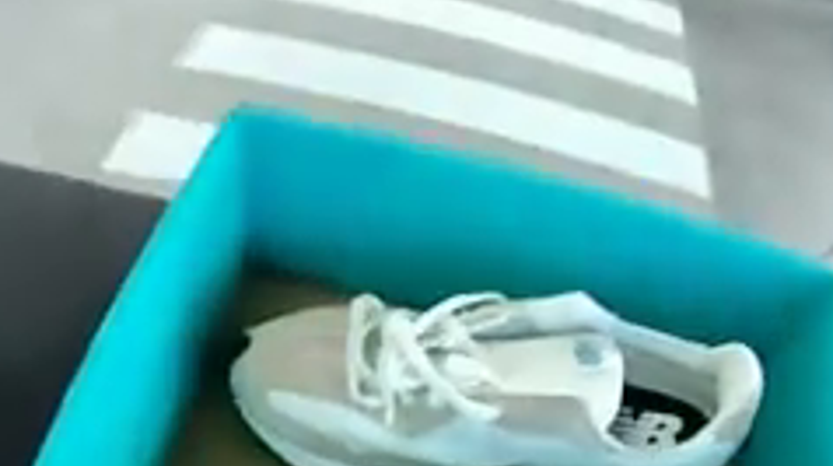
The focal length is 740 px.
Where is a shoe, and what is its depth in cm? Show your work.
Position in the image: (372, 397)
Endpoints: (231, 376), (747, 428)
Size in the image = sqrt((747 - 231)^2 + (428 - 376)^2) = 519 px
True size ≈ 26.9 cm
Distance = focal length * true size / size in the image = 740 * 26.9 / 519 = 38.4 cm
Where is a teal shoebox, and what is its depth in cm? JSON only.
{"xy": [411, 222], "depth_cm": 42.8}
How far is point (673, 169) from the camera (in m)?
1.907
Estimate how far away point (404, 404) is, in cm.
35.3
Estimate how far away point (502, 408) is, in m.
0.341
